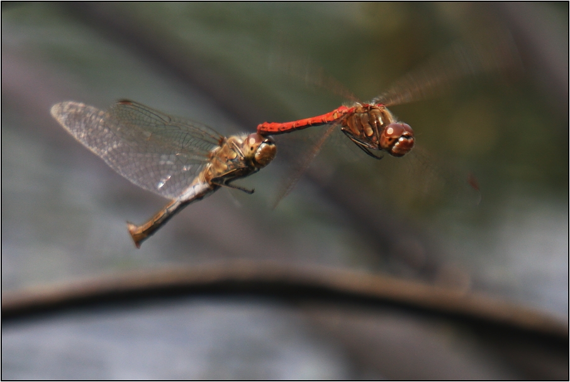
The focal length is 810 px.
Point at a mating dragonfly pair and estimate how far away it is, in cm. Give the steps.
Position in the image: (243, 156)
Edge pixels: (107, 162), (510, 64)
Apparent size = sqrt((510 - 107)**2 + (162 - 64)**2) = 415 px
Actual size ~ 7.9 cm
Depth = focal length * actual size / apparent size = 810 * 7.9 / 415 = 15.4 cm
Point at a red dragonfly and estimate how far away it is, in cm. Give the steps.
Position in the image: (404, 90)
Edge pixels: (282, 194), (514, 48)
Apparent size = sqrt((514 - 282)**2 + (194 - 48)**2) = 274 px
Actual size ~ 4.6 cm
Depth = focal length * actual size / apparent size = 810 * 4.6 / 274 = 13.6 cm
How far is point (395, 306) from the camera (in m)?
0.16
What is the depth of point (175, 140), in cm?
15.8
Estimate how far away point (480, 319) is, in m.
0.16
